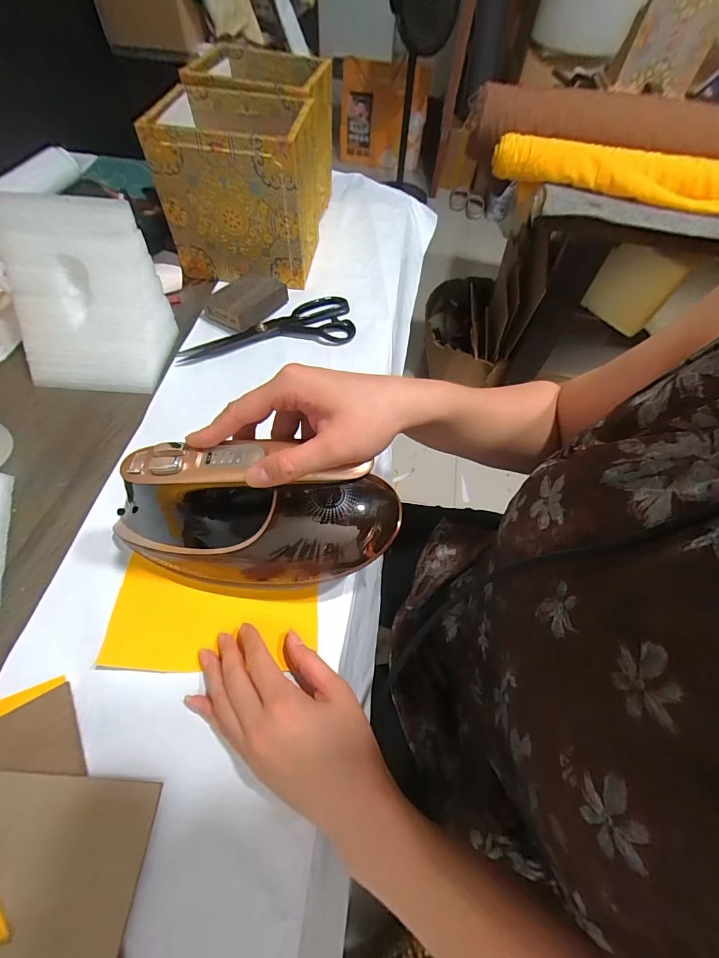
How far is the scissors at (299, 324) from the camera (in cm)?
52.2
